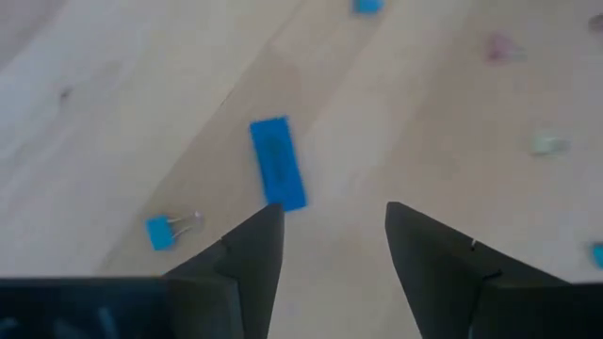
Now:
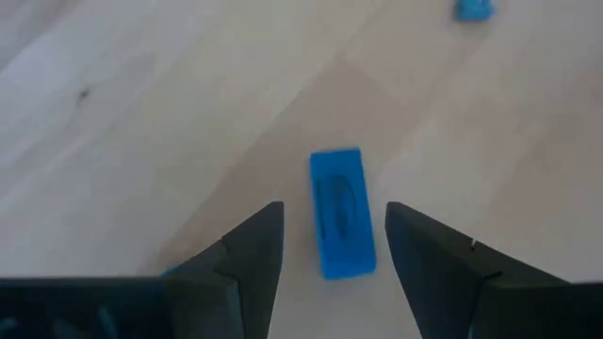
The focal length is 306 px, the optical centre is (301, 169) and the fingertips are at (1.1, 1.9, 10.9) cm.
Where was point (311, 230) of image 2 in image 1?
[256, 179]
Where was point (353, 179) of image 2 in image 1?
[283, 140]
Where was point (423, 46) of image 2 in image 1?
[332, 35]
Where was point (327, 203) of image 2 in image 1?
[264, 158]
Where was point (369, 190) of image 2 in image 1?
[296, 147]
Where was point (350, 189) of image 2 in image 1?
[282, 146]
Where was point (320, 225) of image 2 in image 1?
[262, 175]
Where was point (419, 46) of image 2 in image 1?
[329, 35]
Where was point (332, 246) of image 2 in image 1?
[273, 191]
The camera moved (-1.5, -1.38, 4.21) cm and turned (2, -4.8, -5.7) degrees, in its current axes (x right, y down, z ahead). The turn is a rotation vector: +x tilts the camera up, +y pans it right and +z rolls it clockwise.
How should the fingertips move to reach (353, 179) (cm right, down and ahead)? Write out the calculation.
Match in image 1: (283, 140)
Lens distortion: small
Without the rotation = (283, 140) rotated by (-2, 4.8, 5.7) degrees = (311, 150)
Disparity in x = 311 − 353 = -42 px
Pixels from centre = 311 − 301 = 10 px
Depth = (focal length × move right − pixels from centre × move ahead) / disparity = (306 × (-1.5) − 10 × 4.21) / (-42) = (-459 − 42.1) / (-42) = -501.1 / (-42) = 11.9 cm
Right of the camera = (x − centre x) × depth / focal length = (353 − 301) × 11.9 / 306 = 2.0 cm
Down from the camera = (y − centre y) × depth / focal length = (179 − 169) × 11.9 / 306 = 0.4 cm
Offset = (right, down, depth) − fingertips = (2.0, 0.4, 11.9) − (1.1, 1.9, 10.9) = (0.9, -1.5, 1.0) cm
Between the fingers? maybe
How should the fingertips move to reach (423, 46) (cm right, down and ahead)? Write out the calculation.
Match in image 1: (332, 35)
Lens distortion: small
Without the rotation = (332, 35) rotated by (-2, 4.8, 5.7) degrees = (370, 51)
Disparity in x = 370 − 423 = -53 px
Pixels from centre = 370 − 301 = 69 px
Depth = (focal length × move right − pixels from centre × move ahead) / disparity = (306 × (-1.5) − 69 × 4.21) / (-53) = (-459 − 290.49) / (-53) = -749.49 / (-53) = 14.1 cm
Right of the camera = (x − centre x) × depth / focal length = (423 − 301) × 14.1 / 306 = 5.6 cm
Down from the camera = (y − centre y) × depth / focal length = (46 − 169) × 14.1 / 306 = -5.7 cm
Offset = (right, down, depth) − fingertips = (5.6, -5.7, 14.1) − (1.1, 1.9, 10.9) = (4.5, -7.6, 3.2) cm
Between the fingers? no
